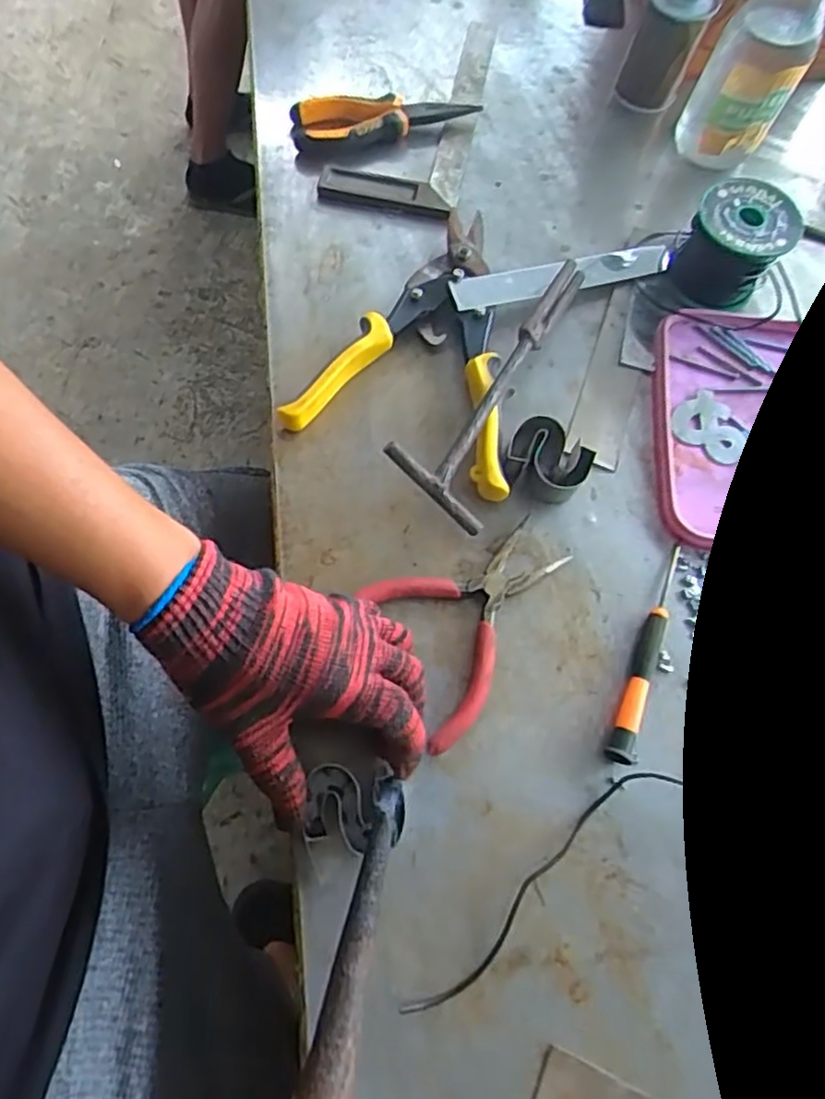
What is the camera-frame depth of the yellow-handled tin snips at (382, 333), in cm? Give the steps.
Opposite edges: (481, 217), (481, 500)
Actual size parallel to the image plane ≈ 20.5 cm
Apparent size = 500 - 217 = 283 px
Focal length ≈ 710 px
Distance = focal length * actual size / apparent size = 710 * 20.5 / 283 = 51.4 cm
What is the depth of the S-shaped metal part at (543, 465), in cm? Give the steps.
Opposite edges: (513, 435), (578, 488)
Actual size parallel to the image plane ≈ 5.6 cm
Apparent size = sqrt((578 - 513)^2 + (488 - 435)^2) = 84 px
Distance = focal length * actual size / apparent size = 710 * 5.6 / 84 = 47.3 cm
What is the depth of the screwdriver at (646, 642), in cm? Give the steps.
Opposite edges: (674, 545), (615, 763)
Actual size parallel to the image plane ≈ 13.6 cm
Apparent size = sqrt((674 - 615)^2 + (763 - 545)^2) = 226 px
Distance = focal length * actual size / apparent size = 710 * 13.6 / 226 = 42.7 cm
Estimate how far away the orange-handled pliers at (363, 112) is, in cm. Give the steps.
Opposite edges: (291, 124), (482, 104)
Actual size parallel to the image plane ≈ 16.4 cm
Apparent size = sqrt((482 - 291)^2 + (124 - 104)^2) = 192 px
Distance = focal length * actual size / apparent size = 710 * 16.4 / 192 = 60.6 cm
